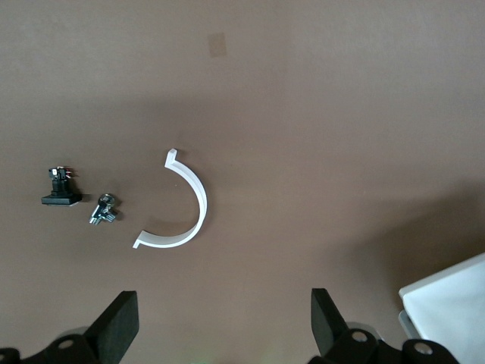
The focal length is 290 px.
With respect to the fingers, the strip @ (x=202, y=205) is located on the left.
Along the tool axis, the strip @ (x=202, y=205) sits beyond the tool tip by 12.4in.
